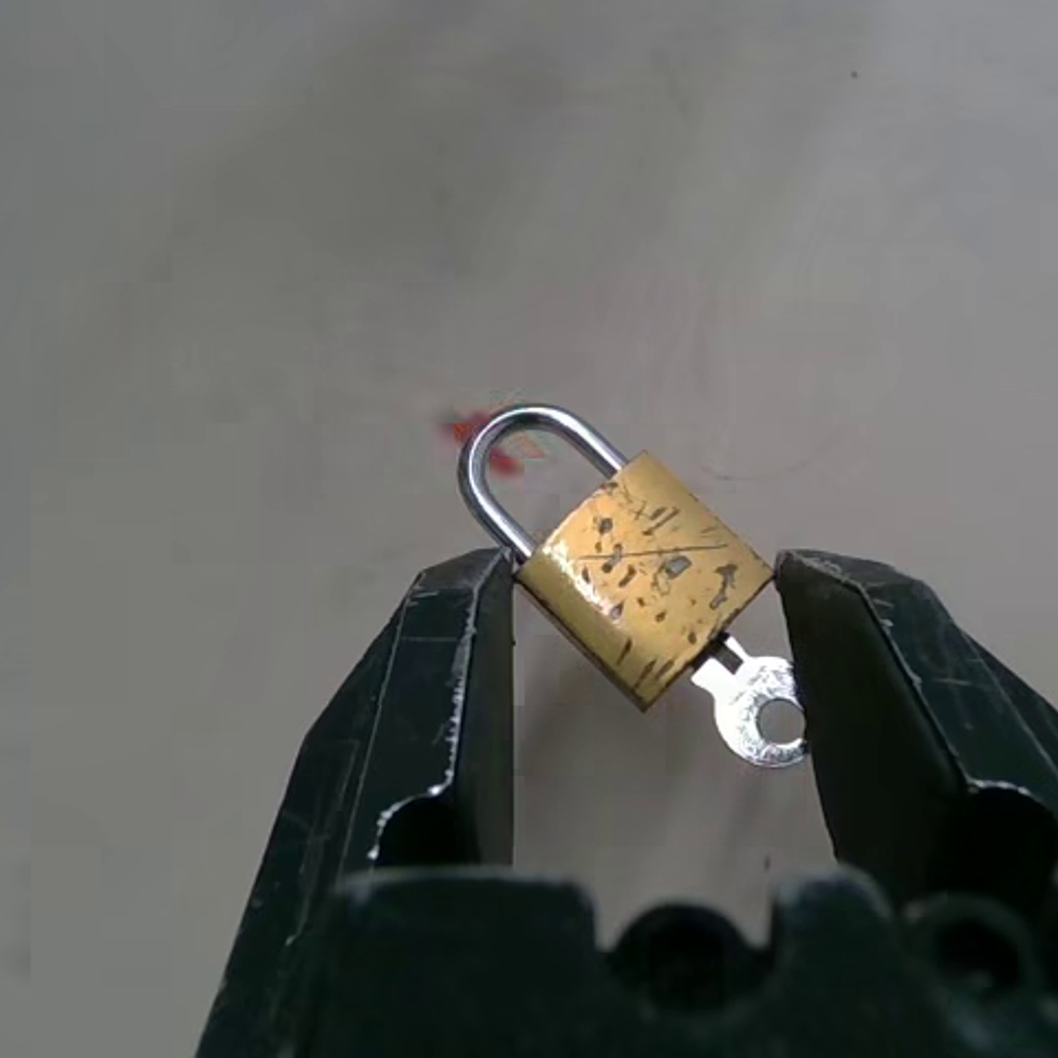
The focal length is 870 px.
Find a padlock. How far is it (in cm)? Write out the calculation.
Position in the image: (642, 574)
Opposite edges: (582, 650), (714, 518)
Span in pixels = sqrt((714 - 582)^2 + (650 - 518)^2) = 187 px
True span: about 2.3 cm
Distance from the camera = focal length * true span / span in pixels = 870 * 2.3 / 187 = 10.7 cm
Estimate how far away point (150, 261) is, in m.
0.14
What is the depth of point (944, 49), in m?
0.17
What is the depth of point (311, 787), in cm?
6.5
